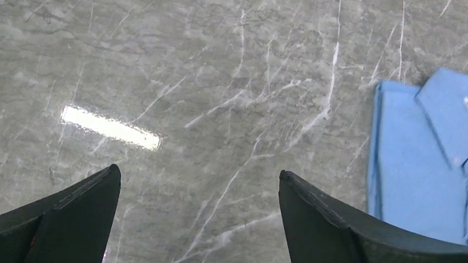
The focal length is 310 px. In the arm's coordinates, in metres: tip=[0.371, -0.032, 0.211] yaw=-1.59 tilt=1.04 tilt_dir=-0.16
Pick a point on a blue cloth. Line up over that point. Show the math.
Blue cloth: at (417, 176)
Where the gripper would land: (161, 179)
Offset right in the image ≈ 0.307 m
Offset up in the image ≈ 0.008 m
Image right, in the arm's axes = (cos(yaw), sin(yaw)) = (cos(-1.59), sin(-1.59)) = (-0.019, -1.000)
Image up, in the arm's axes = (-sin(yaw), cos(yaw)) = (1.000, -0.019)
Move = offset right · image right + offset up · image up = 0.307 · (-0.019, -1.000) + 0.008 · (1.000, -0.019) = (0.002, -0.307) m
Goal = tip + move = (0.371, -0.032) + (0.002, -0.307) = (0.373, -0.339) m
Length of the move = √(0.002² + (-0.307)²) = 0.307 m
Lined up to begin with (within 0.02 m)? 0.307 ≥ 0.02, so no
